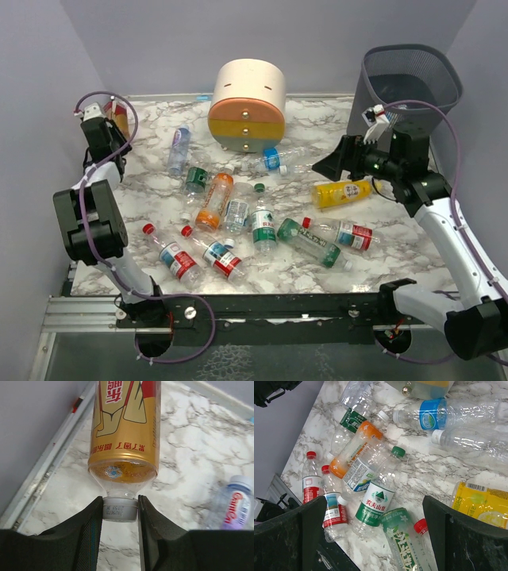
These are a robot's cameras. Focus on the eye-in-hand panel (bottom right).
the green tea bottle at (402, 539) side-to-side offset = Right by 1.9 inches.
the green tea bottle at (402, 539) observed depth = 13.1 inches.
